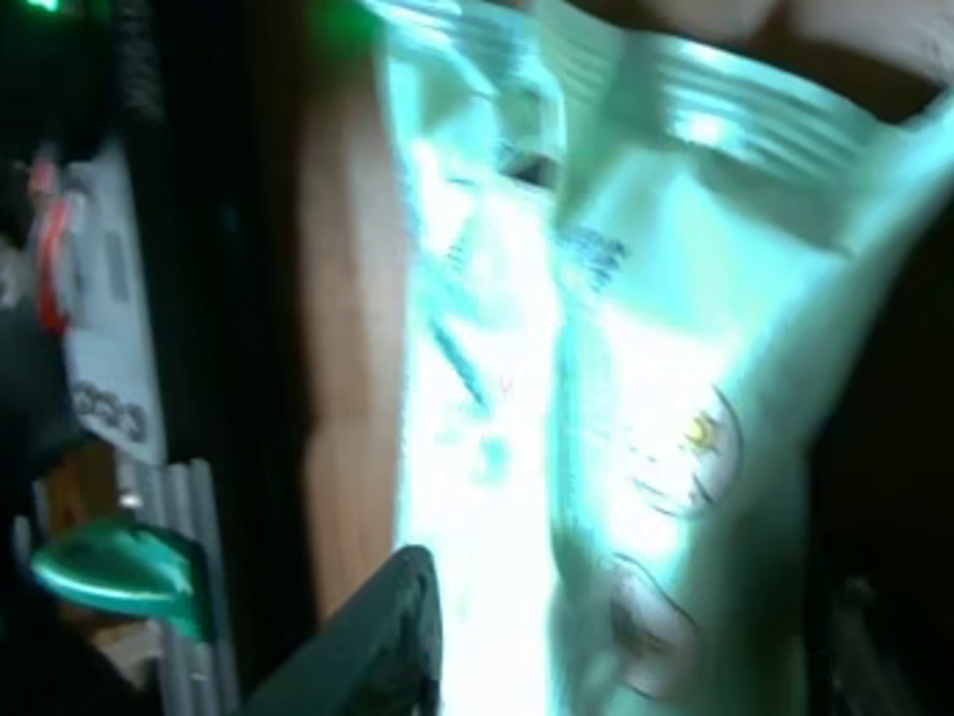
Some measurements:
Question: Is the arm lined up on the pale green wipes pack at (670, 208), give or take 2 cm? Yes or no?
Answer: no

